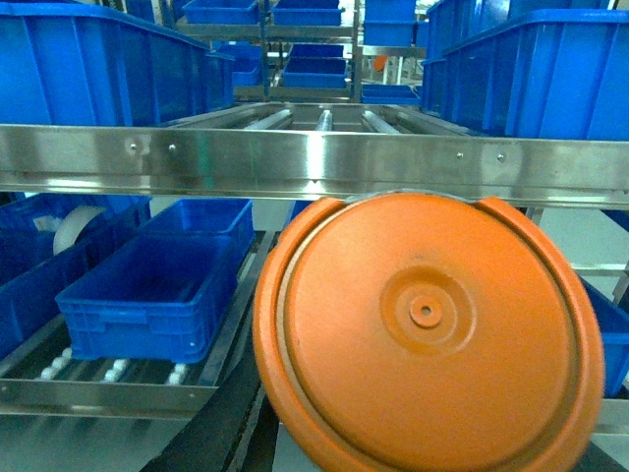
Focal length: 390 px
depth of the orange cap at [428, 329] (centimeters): 7
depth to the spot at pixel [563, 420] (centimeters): 6
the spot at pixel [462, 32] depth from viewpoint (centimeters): 98
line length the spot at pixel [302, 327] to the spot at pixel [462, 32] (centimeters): 112
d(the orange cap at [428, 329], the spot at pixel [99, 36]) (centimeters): 62
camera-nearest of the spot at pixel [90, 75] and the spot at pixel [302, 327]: spot at pixel [302, 327]
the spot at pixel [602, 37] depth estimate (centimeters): 50
